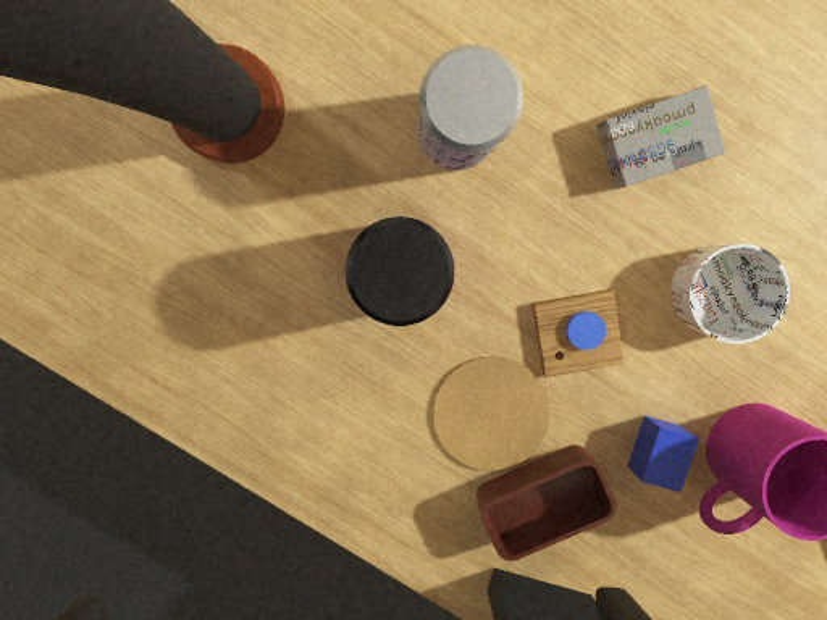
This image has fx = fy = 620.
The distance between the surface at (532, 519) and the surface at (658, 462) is 0.119 m.
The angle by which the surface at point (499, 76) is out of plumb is 90°.
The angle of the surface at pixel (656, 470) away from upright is 89°.
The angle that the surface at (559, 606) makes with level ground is 90°.
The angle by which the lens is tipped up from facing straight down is 7°.
